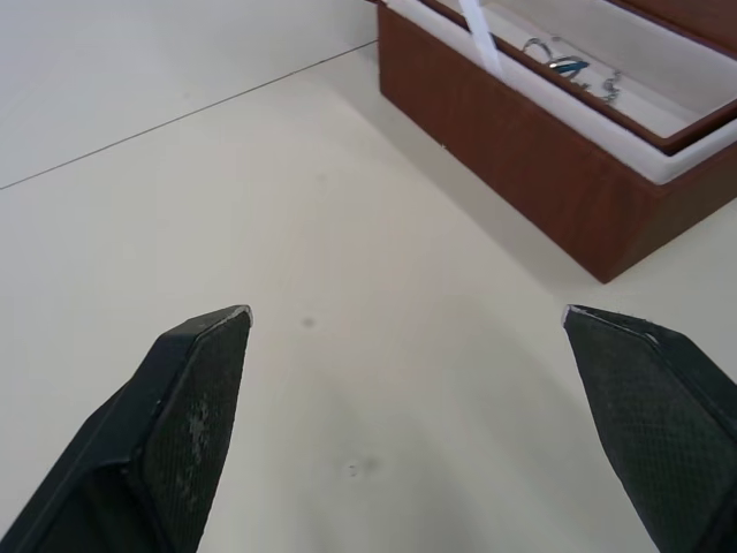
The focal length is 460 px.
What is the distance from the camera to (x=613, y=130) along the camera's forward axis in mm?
148

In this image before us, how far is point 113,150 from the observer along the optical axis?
9.84 inches

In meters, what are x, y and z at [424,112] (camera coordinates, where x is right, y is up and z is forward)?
(0.029, 0.084, 0.235)

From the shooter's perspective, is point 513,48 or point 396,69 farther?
point 396,69

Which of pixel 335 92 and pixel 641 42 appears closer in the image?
pixel 641 42

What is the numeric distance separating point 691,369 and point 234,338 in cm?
7.8

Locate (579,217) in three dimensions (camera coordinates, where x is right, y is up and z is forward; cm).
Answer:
(8.2, 2.2, 17.5)

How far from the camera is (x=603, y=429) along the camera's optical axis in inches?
3.35

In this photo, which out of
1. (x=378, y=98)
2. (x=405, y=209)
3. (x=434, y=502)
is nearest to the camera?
(x=434, y=502)

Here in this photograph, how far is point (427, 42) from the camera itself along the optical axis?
20.6 centimetres

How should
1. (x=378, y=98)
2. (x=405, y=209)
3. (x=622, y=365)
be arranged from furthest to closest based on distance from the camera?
(x=378, y=98) > (x=405, y=209) > (x=622, y=365)

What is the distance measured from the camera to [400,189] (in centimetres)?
21.9

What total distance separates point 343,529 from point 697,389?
0.10m

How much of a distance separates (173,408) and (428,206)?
0.548 feet

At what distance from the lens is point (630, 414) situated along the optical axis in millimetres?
76

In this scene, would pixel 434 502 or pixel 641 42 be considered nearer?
pixel 434 502

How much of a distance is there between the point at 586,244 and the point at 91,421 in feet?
0.57

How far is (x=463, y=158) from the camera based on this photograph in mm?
224

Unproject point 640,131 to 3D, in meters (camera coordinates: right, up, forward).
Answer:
(0.088, 0.046, 0.146)

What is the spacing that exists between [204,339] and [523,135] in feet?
0.50

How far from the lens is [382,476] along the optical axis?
0.14m

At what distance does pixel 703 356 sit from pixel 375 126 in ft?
0.69

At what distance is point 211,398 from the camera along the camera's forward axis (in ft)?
0.25
